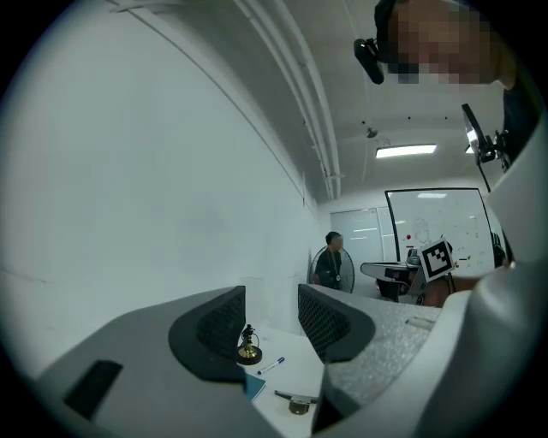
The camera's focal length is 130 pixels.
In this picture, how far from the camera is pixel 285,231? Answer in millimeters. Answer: From where the picture was taken, pixel 285,231 is about 1244 millimeters away.
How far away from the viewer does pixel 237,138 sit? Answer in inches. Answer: Pixel 237,138 sits 29.0 inches from the camera.
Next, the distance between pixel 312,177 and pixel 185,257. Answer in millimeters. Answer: Straight-line distance, pixel 312,177 to pixel 185,257: 3456 millimeters.
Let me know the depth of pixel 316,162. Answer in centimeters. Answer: Along the camera's viewing axis, pixel 316,162 is 304.8 centimeters out.
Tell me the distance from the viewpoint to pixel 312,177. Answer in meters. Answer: Seen from the camera, pixel 312,177 lies at a depth of 3.316 meters.
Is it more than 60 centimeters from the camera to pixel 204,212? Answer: Nope
